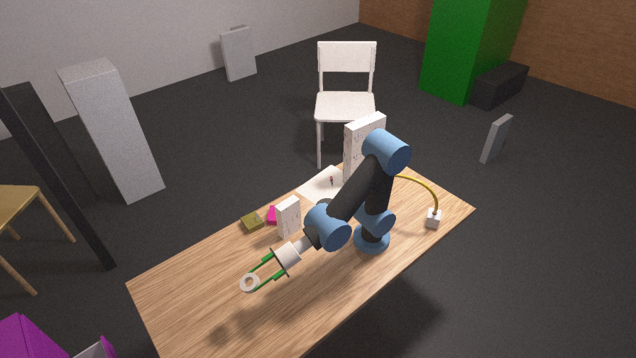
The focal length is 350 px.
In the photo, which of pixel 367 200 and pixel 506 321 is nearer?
pixel 367 200

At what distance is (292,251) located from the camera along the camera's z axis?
3.555ft

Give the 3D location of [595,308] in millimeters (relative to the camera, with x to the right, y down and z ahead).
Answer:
(1463, 684, 1873)

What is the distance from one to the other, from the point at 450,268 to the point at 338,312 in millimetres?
1146

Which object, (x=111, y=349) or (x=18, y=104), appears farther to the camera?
(x=18, y=104)

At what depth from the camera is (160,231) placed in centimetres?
234.1

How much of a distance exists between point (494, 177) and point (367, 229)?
1.82m

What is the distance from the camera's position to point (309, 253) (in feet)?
4.46

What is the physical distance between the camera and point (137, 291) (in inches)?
49.35

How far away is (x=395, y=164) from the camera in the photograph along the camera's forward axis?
1.09m

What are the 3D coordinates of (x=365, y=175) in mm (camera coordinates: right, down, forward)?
(146, -10, 1096)

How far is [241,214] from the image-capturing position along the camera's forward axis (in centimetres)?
244.7

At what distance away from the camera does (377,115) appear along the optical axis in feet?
5.02

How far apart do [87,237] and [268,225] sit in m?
1.14

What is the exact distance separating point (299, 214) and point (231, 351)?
534mm

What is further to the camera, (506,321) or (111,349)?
(506,321)

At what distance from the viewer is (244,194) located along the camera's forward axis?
2591 millimetres
